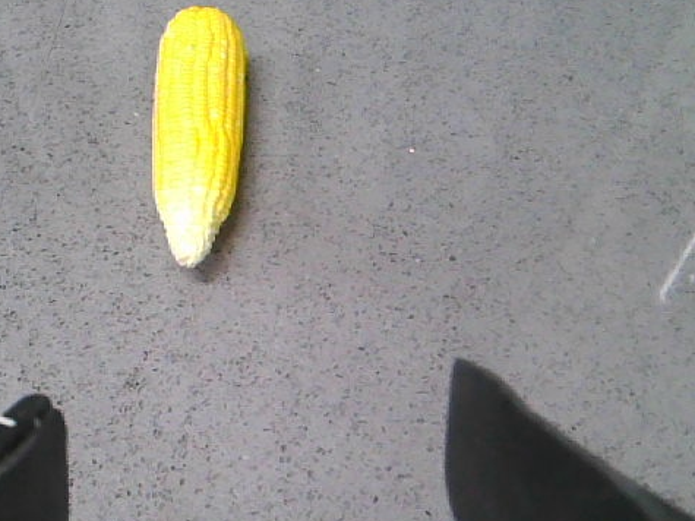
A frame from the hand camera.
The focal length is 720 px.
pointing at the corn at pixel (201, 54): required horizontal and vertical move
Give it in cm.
Correction is 3.1 cm to the left and 2.9 cm up.
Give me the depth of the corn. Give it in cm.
Roughly 39.7 cm.
